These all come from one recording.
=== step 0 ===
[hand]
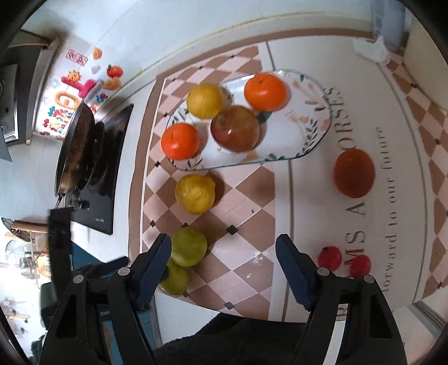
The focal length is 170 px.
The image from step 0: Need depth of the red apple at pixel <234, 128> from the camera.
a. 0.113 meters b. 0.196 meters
b
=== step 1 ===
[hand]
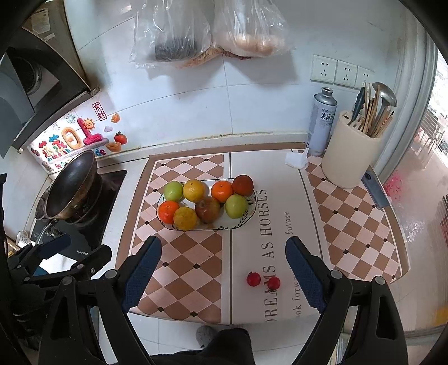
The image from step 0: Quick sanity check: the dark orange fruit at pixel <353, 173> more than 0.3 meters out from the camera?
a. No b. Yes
a
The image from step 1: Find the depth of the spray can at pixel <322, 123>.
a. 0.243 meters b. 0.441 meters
b
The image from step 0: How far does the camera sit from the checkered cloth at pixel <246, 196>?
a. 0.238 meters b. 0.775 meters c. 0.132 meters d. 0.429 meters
a
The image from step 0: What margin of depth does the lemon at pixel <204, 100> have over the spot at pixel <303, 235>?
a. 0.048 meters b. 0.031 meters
b
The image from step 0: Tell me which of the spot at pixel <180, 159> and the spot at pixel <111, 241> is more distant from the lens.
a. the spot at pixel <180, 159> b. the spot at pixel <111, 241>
b
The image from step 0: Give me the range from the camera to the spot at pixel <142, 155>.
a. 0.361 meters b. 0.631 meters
a
